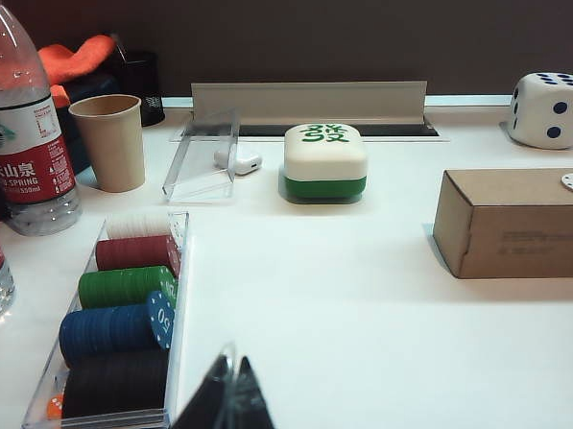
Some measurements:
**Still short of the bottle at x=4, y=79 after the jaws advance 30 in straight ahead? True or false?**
false

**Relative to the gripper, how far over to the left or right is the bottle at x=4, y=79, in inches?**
8.2 in to the left

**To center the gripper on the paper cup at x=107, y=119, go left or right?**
left

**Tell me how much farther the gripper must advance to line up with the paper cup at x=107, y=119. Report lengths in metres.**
roughly 0.363 m

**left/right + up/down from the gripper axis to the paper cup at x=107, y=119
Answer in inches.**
6.5 in to the left, 2.5 in down

